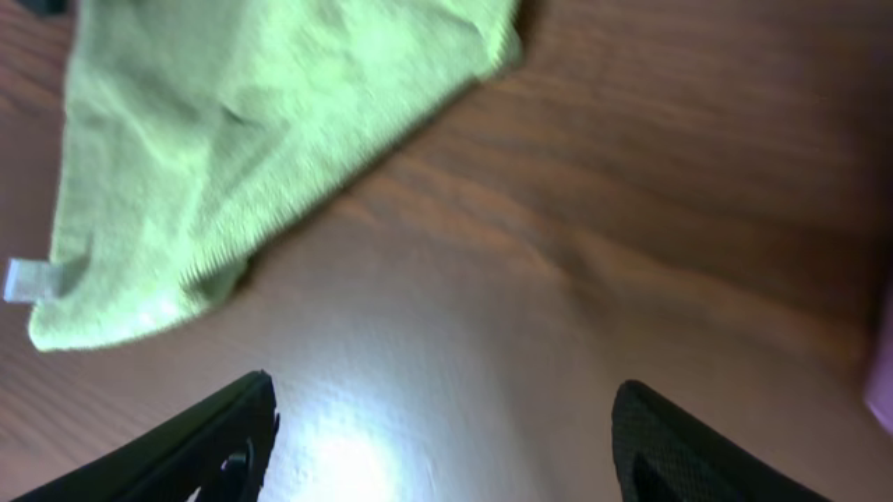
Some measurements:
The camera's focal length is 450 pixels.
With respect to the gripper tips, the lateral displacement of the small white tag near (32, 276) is 24.4 centimetres to the left.
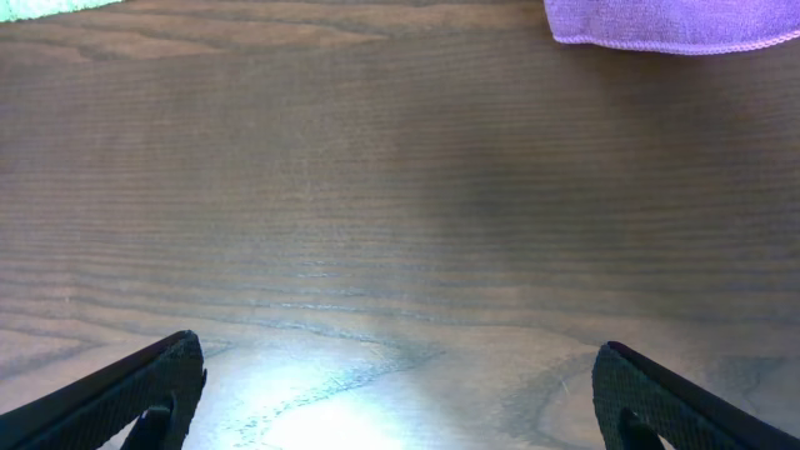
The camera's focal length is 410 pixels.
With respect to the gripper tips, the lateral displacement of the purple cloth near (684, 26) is 14.7 centimetres to the right.
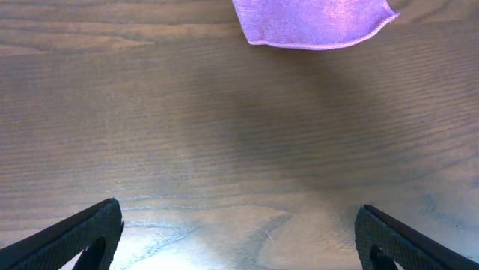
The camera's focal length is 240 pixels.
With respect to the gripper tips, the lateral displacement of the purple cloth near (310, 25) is 7.0 centimetres to the right.
